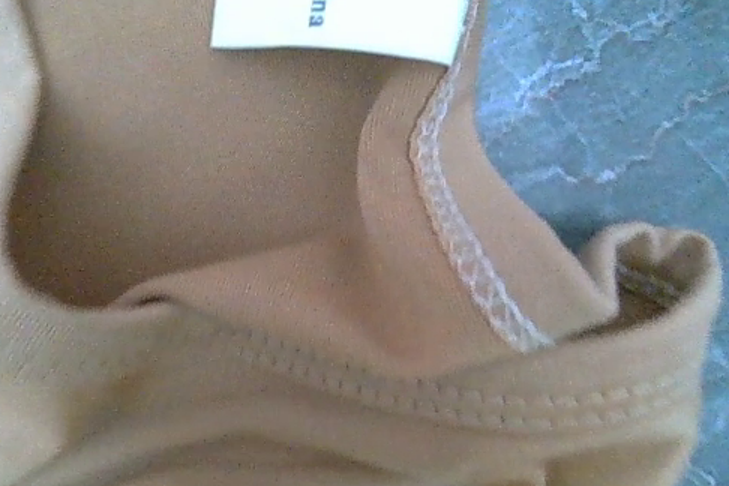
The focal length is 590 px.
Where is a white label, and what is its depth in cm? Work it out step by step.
Position in the image: (336, 5)
Edges: (213, 12), (467, 12)
Size in pixels = 467 - 213 = 254 px
True size ≈ 3.6 cm
Depth = focal length * true size / size in pixels = 590 * 3.6 / 254 = 8.4 cm
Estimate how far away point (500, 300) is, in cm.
8.0
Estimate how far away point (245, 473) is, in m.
0.102
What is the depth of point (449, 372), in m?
0.086
